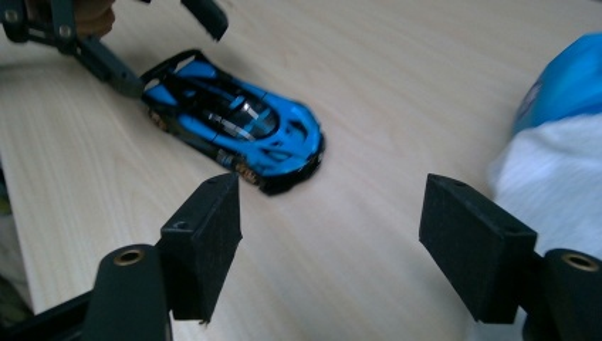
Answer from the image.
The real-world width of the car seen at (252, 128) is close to 6 cm.
